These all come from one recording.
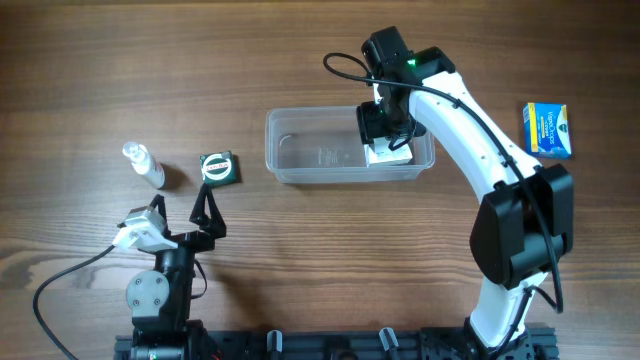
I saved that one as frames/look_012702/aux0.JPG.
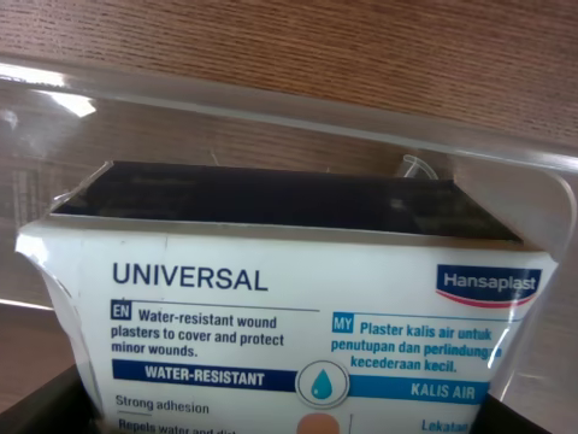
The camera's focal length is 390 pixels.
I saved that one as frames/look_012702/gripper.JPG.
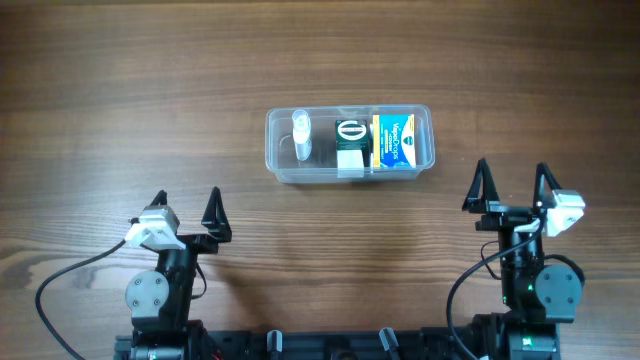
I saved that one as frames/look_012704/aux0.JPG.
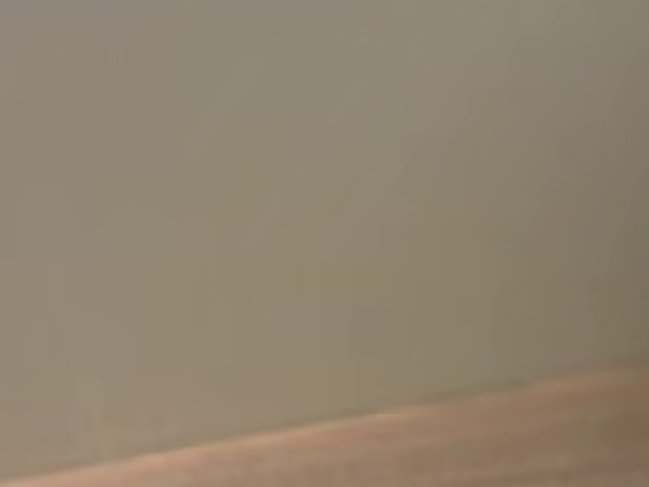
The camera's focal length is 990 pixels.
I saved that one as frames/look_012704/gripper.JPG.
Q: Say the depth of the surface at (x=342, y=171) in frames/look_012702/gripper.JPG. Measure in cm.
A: ~18.4 cm
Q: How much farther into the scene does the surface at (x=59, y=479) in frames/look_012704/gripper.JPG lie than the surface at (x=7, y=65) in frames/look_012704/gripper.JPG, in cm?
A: ~9.3 cm
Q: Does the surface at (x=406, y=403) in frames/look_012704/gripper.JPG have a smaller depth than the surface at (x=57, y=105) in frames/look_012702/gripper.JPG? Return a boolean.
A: false
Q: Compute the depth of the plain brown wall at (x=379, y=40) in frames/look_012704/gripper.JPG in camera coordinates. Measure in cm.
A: ~56.3 cm
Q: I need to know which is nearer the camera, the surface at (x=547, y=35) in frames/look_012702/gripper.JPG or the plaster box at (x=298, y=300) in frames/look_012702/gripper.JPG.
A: the plaster box at (x=298, y=300) in frames/look_012702/gripper.JPG
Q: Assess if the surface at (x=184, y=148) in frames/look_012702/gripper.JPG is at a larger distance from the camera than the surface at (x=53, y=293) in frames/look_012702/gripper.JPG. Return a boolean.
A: true
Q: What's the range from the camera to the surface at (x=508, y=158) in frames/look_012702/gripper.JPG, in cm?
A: ~18.4 cm
